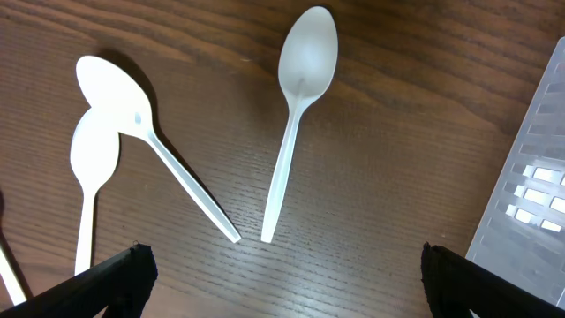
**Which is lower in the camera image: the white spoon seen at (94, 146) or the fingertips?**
the fingertips

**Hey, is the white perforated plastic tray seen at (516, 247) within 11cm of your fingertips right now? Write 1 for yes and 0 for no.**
0

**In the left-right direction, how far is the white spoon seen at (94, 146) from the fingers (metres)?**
0.144m left

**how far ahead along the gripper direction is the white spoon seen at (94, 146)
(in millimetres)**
127mm

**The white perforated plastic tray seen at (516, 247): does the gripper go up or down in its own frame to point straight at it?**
down

